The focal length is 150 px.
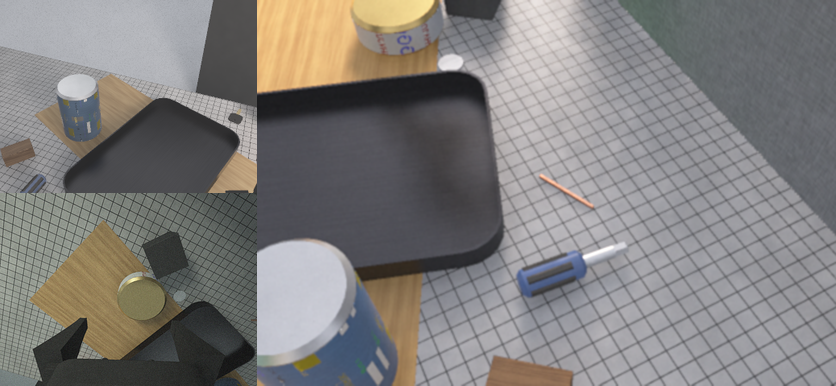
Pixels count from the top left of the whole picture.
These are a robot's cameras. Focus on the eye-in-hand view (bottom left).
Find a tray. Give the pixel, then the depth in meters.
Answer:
(204, 329), 0.305 meters

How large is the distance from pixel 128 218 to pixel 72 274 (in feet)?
0.45

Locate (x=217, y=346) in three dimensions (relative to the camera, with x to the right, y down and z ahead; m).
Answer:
(0.198, 0.125, 0.323)

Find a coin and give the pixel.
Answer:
(179, 296)

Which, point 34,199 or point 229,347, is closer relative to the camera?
point 34,199

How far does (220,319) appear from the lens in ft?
0.97

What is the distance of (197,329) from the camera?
0.30 m

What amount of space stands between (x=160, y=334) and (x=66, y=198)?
28.7 cm

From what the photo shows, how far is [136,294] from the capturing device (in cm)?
24.1

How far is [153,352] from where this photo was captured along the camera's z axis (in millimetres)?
335

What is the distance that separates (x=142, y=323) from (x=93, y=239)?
187mm

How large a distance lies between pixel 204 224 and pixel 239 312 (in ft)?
0.62

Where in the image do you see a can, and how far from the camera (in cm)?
(141, 296), 24.2 cm

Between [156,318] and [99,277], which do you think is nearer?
[99,277]

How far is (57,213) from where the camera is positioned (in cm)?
22.7

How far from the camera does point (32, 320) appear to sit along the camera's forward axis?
12.24 inches

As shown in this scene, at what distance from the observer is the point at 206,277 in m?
0.26

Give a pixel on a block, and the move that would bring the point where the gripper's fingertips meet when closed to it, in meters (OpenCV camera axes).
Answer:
(166, 254), offset (0.051, -0.090, 0.023)

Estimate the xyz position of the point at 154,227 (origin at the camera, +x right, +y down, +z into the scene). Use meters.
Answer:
(0.041, -0.099, 0.232)

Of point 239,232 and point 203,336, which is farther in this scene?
point 203,336

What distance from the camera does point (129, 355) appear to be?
0.33 metres
